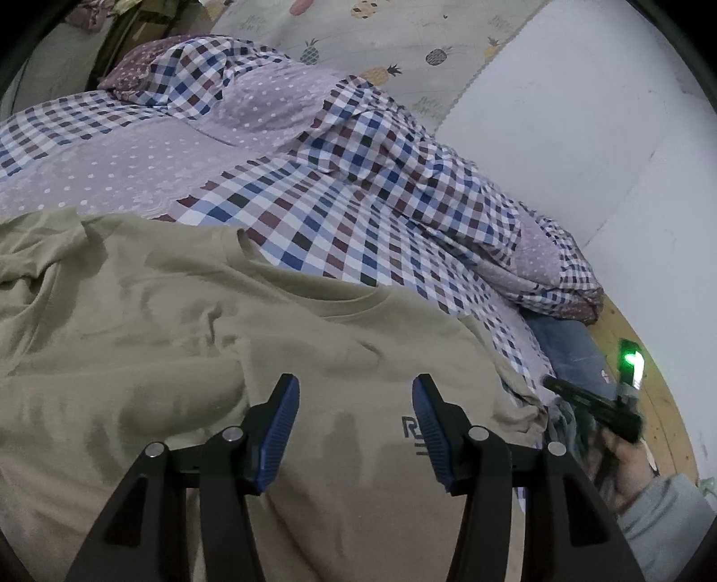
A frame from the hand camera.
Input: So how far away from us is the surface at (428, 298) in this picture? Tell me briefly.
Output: Close to 431 millimetres.
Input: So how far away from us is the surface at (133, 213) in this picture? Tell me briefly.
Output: Close to 199 millimetres.
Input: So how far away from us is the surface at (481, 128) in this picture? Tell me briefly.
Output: Close to 867 millimetres.
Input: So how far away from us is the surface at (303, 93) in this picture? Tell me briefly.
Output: Close to 448 millimetres.
